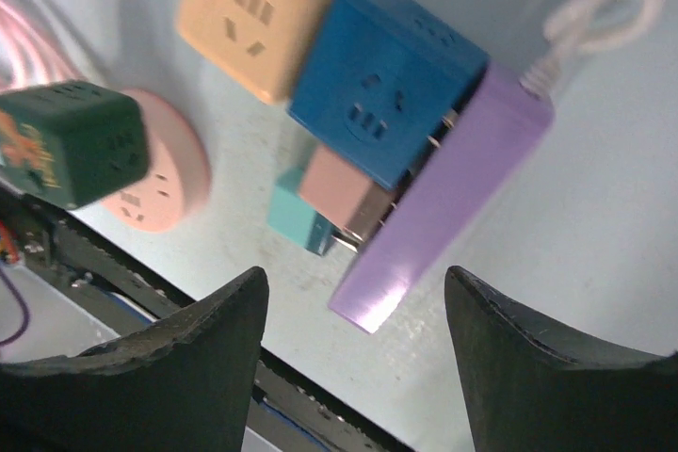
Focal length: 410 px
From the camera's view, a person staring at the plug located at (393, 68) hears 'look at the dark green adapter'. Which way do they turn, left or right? left
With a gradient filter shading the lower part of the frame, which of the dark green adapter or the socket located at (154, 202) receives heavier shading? the socket
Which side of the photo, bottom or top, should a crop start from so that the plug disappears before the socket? top
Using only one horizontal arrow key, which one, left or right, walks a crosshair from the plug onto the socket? left
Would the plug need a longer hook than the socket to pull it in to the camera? no
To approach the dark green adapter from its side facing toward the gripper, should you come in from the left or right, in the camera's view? right
